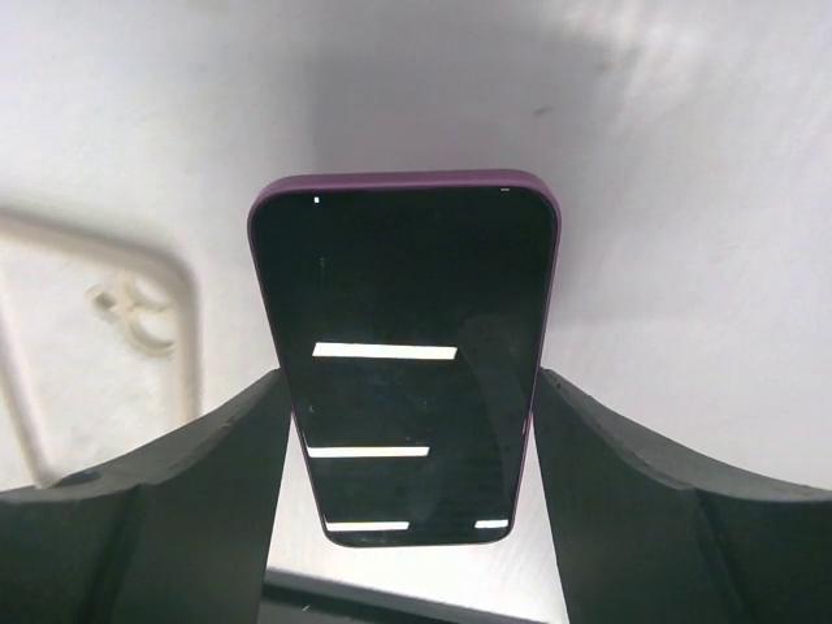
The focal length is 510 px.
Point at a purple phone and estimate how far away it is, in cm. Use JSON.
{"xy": [406, 282], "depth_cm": 12.2}
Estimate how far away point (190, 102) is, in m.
0.135
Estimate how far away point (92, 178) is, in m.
0.152
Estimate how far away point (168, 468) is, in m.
0.078
